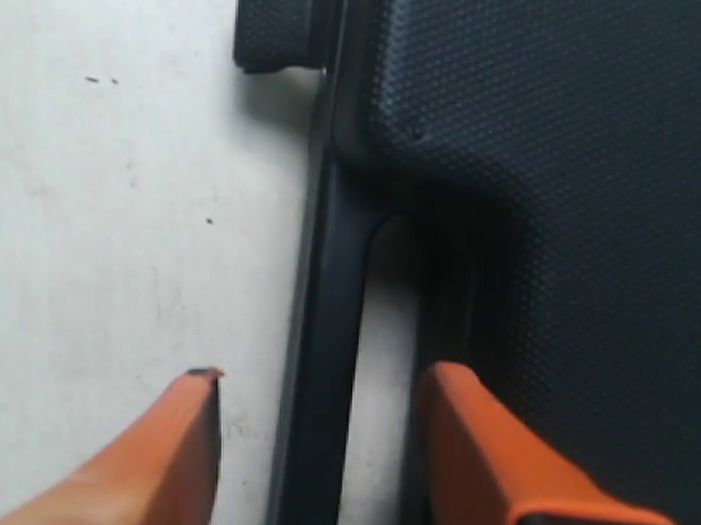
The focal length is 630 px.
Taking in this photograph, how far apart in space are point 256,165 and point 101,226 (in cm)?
4.2

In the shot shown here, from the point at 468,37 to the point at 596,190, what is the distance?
0.045 metres

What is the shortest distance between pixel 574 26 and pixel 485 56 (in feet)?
0.080

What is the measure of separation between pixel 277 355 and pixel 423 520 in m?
0.054

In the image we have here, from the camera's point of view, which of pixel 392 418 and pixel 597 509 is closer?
pixel 597 509

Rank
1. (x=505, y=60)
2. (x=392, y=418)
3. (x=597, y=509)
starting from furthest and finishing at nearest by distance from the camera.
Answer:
(x=392, y=418) > (x=505, y=60) > (x=597, y=509)

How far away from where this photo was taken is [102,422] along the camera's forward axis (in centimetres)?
15.5

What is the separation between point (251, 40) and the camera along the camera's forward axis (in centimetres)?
14.3

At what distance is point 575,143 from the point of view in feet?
0.468

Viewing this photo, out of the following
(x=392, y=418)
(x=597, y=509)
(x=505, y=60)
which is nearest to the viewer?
(x=597, y=509)

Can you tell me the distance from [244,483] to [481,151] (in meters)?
0.102

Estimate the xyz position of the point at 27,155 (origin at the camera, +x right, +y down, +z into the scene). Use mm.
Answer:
(-79, -26, 151)

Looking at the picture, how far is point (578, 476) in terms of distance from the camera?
83mm

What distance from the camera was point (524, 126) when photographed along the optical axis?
13.9 centimetres

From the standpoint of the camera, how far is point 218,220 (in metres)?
0.162

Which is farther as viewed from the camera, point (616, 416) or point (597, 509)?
point (616, 416)

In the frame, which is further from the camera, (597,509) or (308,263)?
(308,263)

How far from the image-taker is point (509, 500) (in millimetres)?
77

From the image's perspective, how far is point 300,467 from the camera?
141mm

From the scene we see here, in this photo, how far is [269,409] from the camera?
165 millimetres

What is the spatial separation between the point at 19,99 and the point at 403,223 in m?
0.102

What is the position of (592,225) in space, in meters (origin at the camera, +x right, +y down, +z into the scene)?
(0.054, -0.008, 0.144)

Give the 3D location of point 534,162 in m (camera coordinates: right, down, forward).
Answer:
(0.041, -0.022, 0.139)
